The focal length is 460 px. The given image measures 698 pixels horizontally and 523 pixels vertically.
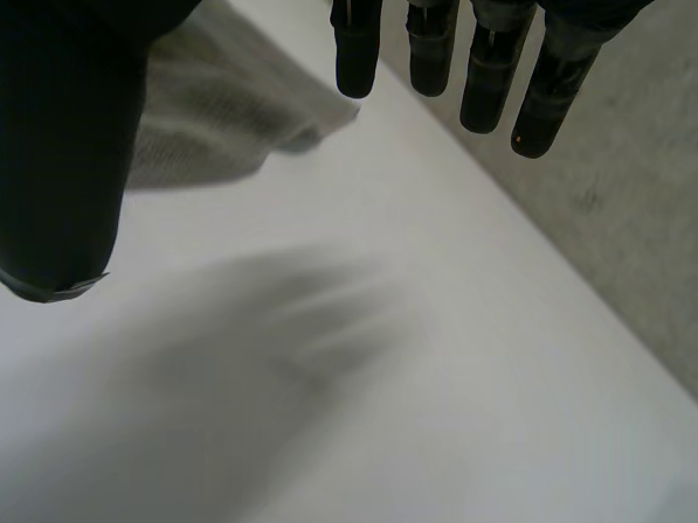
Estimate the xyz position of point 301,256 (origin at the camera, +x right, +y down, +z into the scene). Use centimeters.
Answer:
(-3.0, -0.3, 28.5)

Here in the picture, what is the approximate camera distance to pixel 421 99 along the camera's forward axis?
27.86 inches

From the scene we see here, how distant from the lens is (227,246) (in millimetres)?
252

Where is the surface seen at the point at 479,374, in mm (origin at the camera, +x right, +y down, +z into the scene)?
(89, 77, 315)

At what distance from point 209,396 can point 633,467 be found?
0.34 meters

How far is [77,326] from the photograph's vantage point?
0.576 feet

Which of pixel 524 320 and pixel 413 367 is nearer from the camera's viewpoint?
pixel 413 367

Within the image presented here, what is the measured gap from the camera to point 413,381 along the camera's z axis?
0.27 metres

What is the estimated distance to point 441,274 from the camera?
0.38 m

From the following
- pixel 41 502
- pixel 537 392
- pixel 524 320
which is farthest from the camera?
pixel 524 320

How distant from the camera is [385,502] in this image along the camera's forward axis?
206mm

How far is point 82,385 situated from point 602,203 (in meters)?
0.61

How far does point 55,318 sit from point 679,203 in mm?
623

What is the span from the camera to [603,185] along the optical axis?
0.58 m

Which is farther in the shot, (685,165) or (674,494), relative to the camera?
(685,165)

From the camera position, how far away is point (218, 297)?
0.23 metres

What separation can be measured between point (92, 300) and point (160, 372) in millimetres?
41

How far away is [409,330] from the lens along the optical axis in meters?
0.30

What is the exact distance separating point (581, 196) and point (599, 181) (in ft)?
0.09

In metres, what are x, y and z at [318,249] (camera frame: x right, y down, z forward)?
(-0.020, -0.008, 0.300)

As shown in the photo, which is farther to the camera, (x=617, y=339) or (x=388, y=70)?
(x=388, y=70)

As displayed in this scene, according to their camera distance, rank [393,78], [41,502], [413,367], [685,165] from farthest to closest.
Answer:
[393,78] → [685,165] → [413,367] → [41,502]

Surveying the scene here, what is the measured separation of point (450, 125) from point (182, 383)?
0.61 m
